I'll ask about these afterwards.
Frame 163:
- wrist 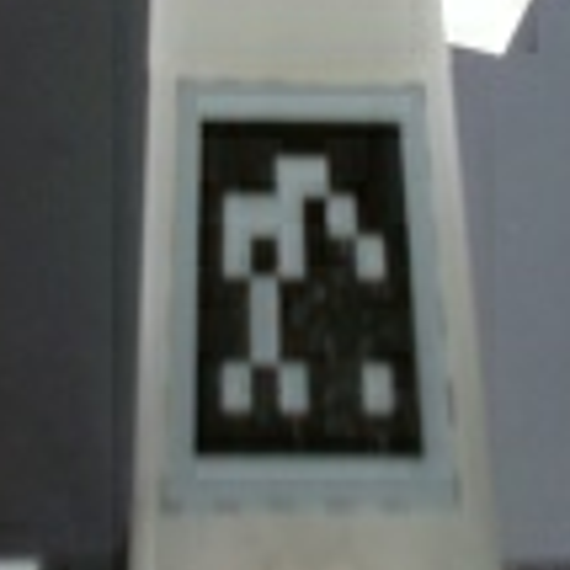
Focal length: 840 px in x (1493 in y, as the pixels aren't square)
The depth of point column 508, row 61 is 212 millimeters.
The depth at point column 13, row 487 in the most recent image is 331 millimeters.
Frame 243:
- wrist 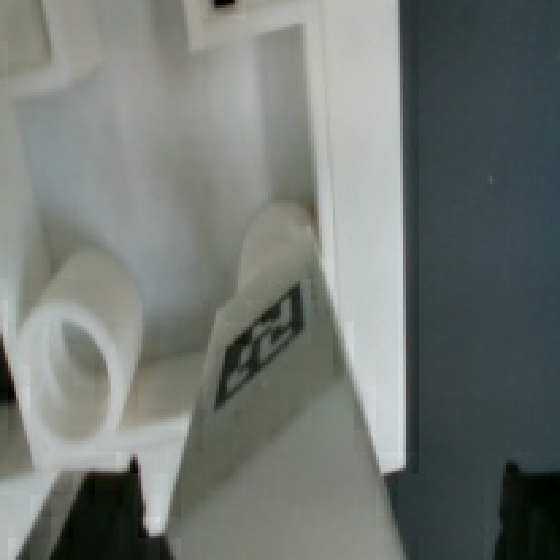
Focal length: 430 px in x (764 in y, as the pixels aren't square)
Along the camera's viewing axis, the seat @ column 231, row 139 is 151 millimeters out.
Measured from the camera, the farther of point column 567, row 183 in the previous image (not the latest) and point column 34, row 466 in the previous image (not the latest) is point column 34, row 466 in the previous image (not the latest).
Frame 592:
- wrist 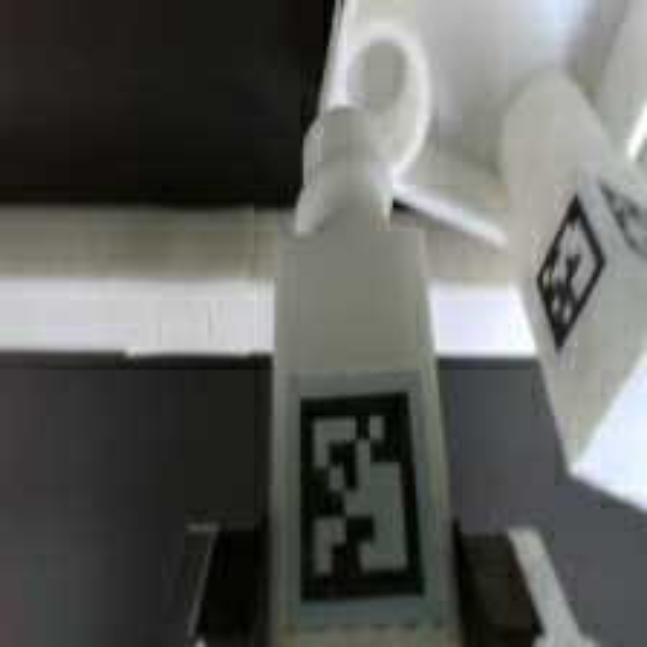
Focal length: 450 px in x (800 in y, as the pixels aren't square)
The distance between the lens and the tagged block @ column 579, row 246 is 130 millimeters.
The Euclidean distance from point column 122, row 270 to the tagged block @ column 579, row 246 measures 156 millimeters.
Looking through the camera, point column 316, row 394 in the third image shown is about 81 millimeters away.
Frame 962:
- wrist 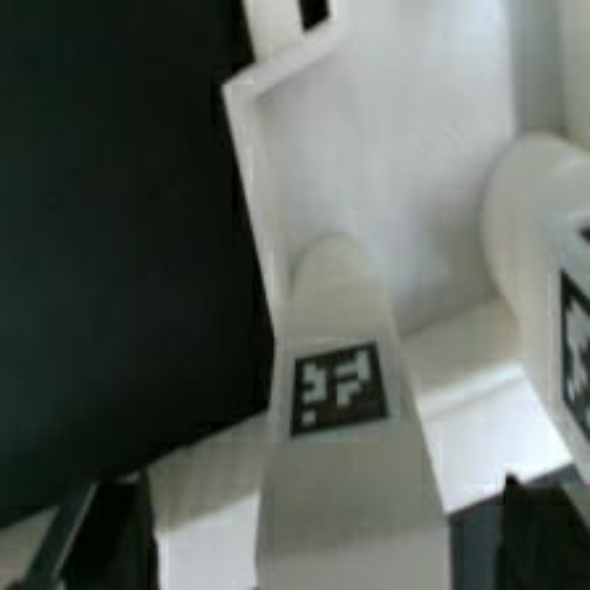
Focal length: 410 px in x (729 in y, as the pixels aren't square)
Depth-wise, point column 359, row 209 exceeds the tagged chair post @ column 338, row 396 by 55 millimeters.
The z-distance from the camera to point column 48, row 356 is 161 millimeters.
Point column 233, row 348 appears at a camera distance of 157 millimeters.
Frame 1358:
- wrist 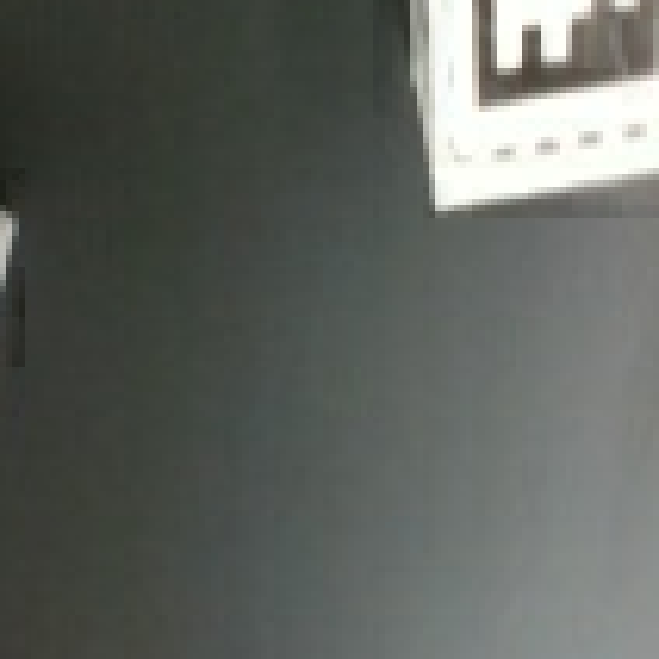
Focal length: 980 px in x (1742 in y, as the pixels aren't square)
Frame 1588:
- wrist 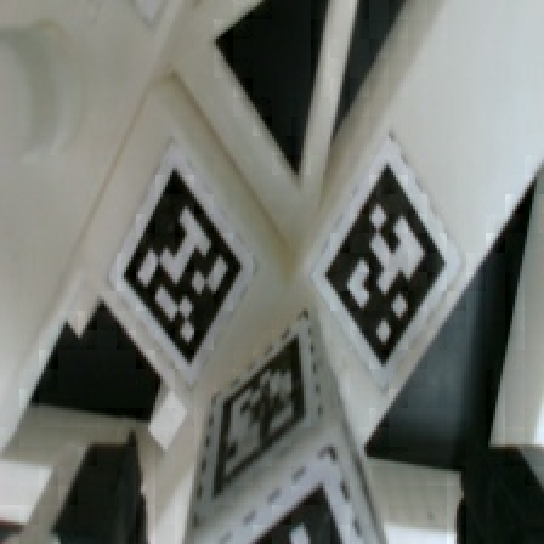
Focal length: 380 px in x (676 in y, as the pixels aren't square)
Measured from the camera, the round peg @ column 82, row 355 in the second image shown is 164 millimeters away.
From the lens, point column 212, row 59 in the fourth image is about 137 millimeters away.
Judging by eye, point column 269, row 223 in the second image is 148 millimeters from the camera.
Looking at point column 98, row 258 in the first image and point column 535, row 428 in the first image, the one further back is point column 535, row 428 in the first image.
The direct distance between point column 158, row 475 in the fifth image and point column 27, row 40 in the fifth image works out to 41 millimeters.
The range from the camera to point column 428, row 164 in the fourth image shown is 140 millimeters.
